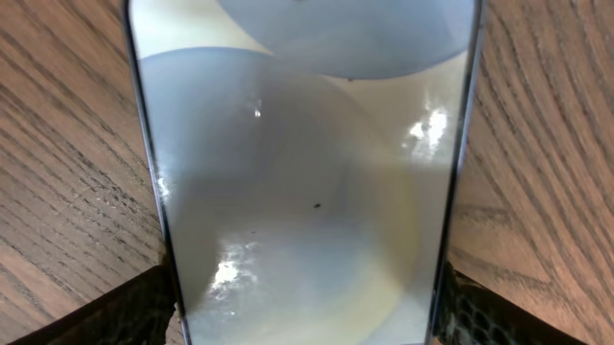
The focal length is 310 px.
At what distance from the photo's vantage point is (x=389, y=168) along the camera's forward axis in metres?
0.076

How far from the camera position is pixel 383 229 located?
81 mm

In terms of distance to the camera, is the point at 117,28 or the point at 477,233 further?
the point at 477,233

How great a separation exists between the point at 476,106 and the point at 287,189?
0.177ft

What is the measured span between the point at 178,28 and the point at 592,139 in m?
0.110

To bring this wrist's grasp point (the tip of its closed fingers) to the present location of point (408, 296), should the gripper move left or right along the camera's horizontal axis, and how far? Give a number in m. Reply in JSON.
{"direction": "right", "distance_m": 0.029}

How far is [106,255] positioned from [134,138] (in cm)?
4.0

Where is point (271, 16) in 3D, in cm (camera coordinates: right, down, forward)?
(-0.8, -3.3, 6.6)

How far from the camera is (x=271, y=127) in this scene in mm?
72

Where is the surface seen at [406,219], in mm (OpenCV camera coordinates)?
(25, 12, 80)

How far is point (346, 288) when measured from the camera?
0.085 metres

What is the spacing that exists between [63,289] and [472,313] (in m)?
0.121

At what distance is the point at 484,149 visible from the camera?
0.086 m

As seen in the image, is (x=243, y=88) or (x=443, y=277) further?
(x=443, y=277)

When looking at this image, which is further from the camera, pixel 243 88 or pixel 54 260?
pixel 54 260

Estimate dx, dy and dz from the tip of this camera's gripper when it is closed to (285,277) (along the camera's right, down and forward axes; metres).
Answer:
(-0.005, -0.005, -0.011)

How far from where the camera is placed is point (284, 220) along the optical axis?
3.13 inches

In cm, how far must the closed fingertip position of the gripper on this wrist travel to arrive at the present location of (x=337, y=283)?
1.4

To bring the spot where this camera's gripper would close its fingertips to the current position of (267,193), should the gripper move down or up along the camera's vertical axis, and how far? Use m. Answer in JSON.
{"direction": "up", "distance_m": 0.029}

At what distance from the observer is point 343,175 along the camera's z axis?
2.99 inches

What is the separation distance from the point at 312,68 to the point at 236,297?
0.064 metres

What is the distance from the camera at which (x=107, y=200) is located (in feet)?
0.291

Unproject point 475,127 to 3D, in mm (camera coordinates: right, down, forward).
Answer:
(45, -12, 83)

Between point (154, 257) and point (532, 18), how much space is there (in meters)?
0.121

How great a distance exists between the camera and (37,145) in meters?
0.083
